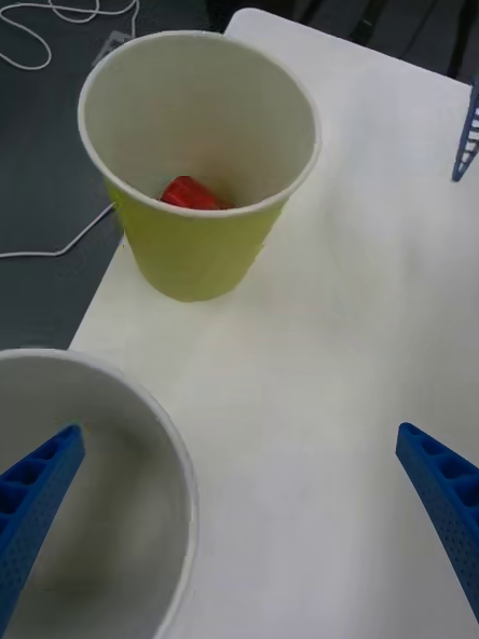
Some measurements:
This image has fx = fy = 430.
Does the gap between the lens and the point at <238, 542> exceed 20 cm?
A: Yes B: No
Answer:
A
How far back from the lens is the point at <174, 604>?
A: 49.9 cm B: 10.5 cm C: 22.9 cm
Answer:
C
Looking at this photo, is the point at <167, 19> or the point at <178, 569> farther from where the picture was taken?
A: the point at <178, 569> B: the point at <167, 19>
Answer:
B
